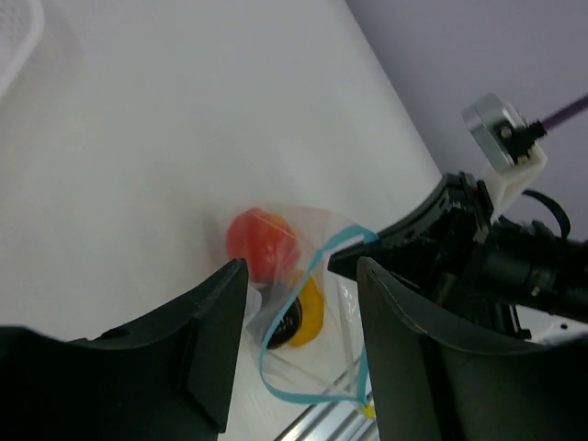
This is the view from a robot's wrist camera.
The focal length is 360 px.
**Which is further off, pixel <79, 28> or pixel <473, 111>?
1. pixel <79, 28>
2. pixel <473, 111>**
1

**How far does pixel <414, 99> lie from the point of view of this shot?
1. 30.6 inches
2. 10.1 inches
3. 53.2 inches
4. 17.6 inches**
1

**Distance of pixel <140, 224> from the lens?
1. 15.3 inches
2. 7.2 inches**
1

**In this photo, does pixel <135, 336> lie less than 1 inch from the point the shot was taken from?
1. Yes
2. No**
2

**Which sits further from the lens, pixel <570, 209> or pixel <289, 121>?
1. pixel <289, 121>
2. pixel <570, 209>**
2

